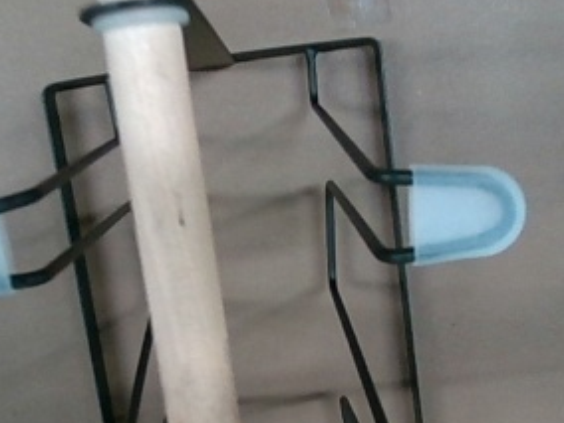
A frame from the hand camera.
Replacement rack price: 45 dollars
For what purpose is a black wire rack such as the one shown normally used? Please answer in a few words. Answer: Holding or supporting items
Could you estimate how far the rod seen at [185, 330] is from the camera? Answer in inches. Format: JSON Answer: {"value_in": 5.5}
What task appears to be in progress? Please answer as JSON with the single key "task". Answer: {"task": "handling a wooden rod at a wire rack"}
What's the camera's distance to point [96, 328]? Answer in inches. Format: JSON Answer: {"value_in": 12.6}
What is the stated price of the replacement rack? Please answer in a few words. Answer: 45 dollars
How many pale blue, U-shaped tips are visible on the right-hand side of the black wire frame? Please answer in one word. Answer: One
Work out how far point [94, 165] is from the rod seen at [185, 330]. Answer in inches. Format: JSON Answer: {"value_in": 7.3}
